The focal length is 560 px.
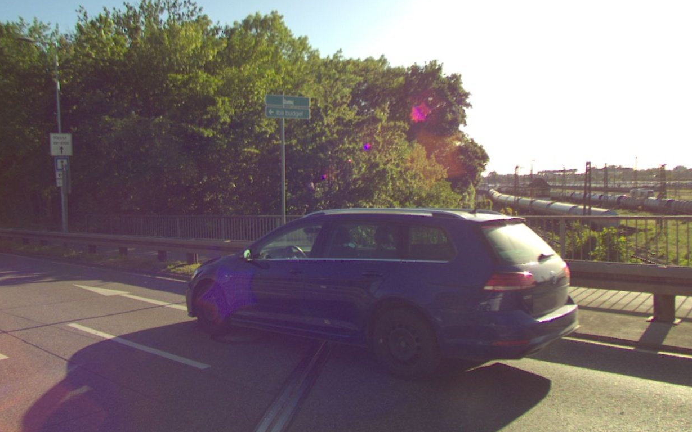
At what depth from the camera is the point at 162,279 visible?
11.7 metres

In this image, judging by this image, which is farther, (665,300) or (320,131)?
(320,131)

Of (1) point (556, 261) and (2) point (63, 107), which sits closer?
(1) point (556, 261)

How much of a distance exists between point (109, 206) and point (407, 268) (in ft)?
71.8

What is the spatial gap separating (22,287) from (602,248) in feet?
34.6

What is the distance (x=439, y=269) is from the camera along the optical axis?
4845 mm

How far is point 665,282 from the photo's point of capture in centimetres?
406

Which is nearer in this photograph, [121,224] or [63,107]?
[121,224]

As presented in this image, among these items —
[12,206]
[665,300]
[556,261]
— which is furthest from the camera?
[12,206]

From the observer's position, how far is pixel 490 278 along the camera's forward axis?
4.53 m

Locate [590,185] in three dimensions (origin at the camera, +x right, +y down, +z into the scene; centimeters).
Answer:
(2218, -279, 5520)

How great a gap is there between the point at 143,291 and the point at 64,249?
11.9 meters

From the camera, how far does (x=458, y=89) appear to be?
53.1m

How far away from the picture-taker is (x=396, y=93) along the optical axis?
56.0 metres

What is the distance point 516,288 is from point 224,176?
680 inches

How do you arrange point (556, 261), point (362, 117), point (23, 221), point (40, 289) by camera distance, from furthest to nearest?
1. point (23, 221)
2. point (362, 117)
3. point (40, 289)
4. point (556, 261)

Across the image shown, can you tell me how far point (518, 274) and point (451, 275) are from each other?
19.7 inches

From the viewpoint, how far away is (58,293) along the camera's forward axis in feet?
32.1

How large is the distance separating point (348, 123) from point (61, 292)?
1174cm

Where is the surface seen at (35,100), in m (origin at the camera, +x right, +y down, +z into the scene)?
(-15.90, -5.75, 26.90)

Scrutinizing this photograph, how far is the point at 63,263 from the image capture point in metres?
15.5

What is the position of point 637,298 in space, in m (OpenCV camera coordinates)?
(1.91, 0.53, 4.06)

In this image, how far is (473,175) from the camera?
50.9 m
